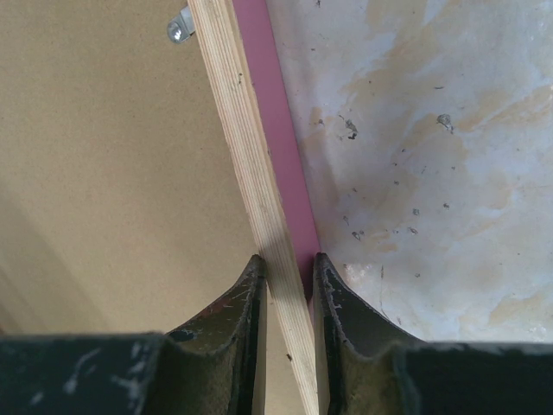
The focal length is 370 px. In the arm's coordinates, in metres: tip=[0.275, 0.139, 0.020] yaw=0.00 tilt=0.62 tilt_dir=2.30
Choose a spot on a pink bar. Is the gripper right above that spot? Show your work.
Pink bar: at (282, 127)
Where the gripper would land: (303, 252)
Offset right in the image ≈ -0.004 m
Offset up in the image ≈ 0.053 m
Image right, in the arm's axes = (cos(yaw), sin(yaw)) = (cos(0.00), sin(0.00)) = (1.000, 0.000)
Image up, in the arm's axes = (-sin(yaw), cos(yaw)) = (0.000, 1.000)
Move = offset right × image right + offset up × image up = -0.004 × (1.000, 0.000) + 0.053 × (0.000, 1.000) = (-0.004, 0.053) m
Goal = tip + move = (0.275, 0.139) + (-0.004, 0.053) = (0.271, 0.192) m
Distance to move = √((-0.004)² + 0.053²) = 0.053 m
Lined up (within 0.02 m)? 0.053 ≥ 0.02, so no
